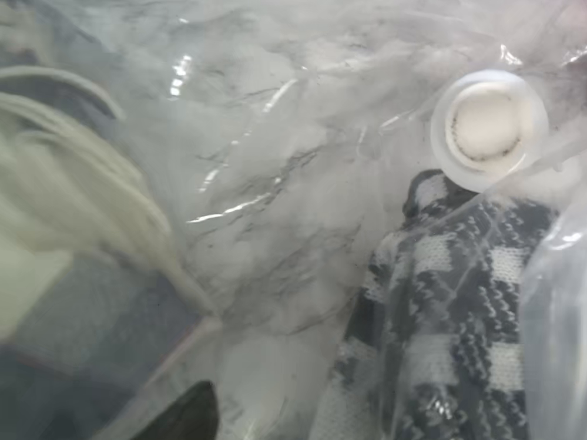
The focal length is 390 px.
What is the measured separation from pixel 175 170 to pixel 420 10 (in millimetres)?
205

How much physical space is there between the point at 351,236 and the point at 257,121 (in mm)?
93

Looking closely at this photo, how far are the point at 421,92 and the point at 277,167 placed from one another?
0.354 ft

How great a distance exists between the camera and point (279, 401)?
0.674 feet

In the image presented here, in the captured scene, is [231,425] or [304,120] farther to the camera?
[304,120]

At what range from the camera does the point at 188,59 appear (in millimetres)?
279

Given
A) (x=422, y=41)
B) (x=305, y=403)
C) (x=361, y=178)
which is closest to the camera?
(x=305, y=403)

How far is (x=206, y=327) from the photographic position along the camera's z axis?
8.67 inches

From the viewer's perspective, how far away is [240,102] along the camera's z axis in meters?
0.265

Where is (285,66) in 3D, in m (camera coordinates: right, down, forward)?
(-0.004, -0.098, 0.271)

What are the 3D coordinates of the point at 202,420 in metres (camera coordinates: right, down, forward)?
(-0.018, 0.041, 0.101)

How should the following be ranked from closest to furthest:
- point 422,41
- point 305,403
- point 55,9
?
point 305,403 → point 422,41 → point 55,9

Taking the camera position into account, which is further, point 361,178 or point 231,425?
point 361,178

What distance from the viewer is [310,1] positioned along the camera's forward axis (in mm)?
289

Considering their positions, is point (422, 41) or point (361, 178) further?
point (422, 41)

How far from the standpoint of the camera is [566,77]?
0.798 ft

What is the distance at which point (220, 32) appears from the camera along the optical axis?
0.932 ft

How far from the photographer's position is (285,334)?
214 mm

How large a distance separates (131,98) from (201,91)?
4.0 centimetres

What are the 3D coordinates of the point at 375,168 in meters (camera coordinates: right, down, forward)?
(0.051, -0.030, 0.239)

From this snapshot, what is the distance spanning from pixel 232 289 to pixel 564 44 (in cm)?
28.7

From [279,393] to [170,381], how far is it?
51mm

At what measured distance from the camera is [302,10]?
11.31 inches
